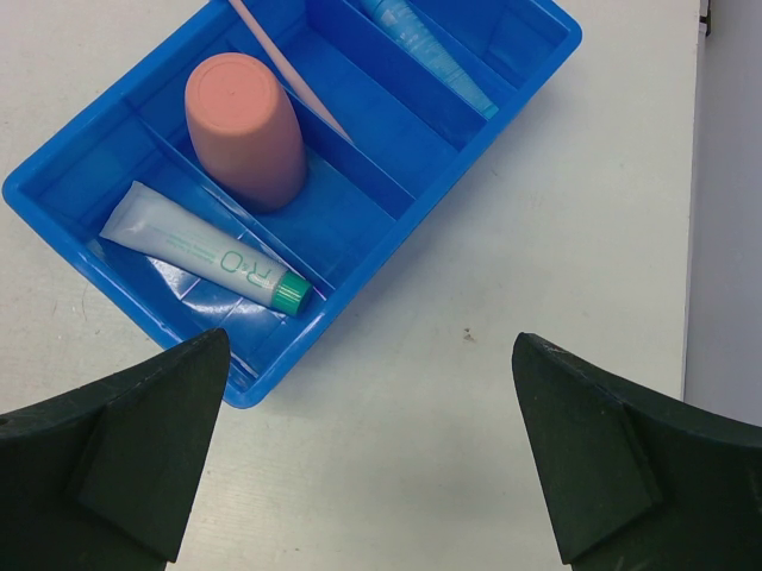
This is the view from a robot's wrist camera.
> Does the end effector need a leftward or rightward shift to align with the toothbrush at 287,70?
Left
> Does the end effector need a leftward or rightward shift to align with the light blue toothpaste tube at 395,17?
Right
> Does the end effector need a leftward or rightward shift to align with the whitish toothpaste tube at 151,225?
Left
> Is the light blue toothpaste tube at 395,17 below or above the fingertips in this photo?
Above
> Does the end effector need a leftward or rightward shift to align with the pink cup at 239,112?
Left
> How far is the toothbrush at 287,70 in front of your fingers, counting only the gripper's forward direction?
0.240m
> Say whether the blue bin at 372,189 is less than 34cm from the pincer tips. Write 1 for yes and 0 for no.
1
